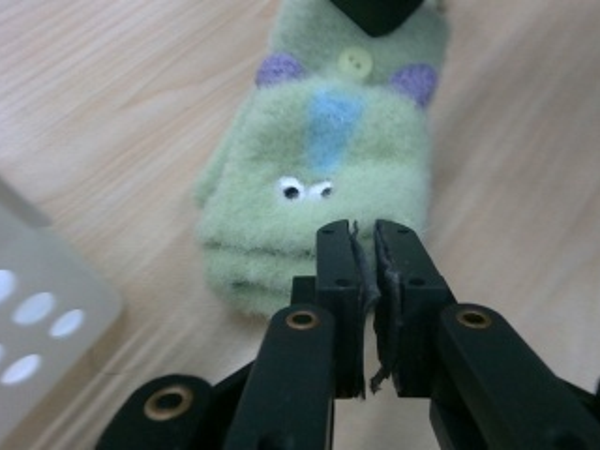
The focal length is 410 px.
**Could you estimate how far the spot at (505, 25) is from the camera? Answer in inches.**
It's about 8.0in away.

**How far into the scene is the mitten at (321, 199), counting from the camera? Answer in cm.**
Approximately 10.1cm.

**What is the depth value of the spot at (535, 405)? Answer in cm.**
Approximately 4.7cm.

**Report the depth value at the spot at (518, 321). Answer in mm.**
It's roughly 129mm from the lens.

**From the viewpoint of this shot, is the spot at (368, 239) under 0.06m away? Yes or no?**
No.

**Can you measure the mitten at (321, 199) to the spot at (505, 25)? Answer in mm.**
They're about 175mm apart.

